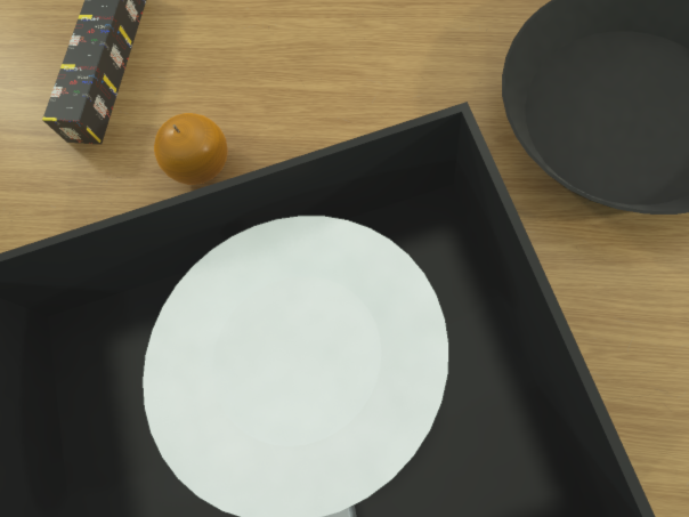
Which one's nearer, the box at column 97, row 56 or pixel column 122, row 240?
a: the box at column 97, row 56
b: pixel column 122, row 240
b

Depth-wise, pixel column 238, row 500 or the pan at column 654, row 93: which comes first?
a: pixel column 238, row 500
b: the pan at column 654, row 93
a

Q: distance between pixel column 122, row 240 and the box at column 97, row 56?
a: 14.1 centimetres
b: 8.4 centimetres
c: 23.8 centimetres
c

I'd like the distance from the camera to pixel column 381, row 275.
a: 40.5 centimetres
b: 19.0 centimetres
a

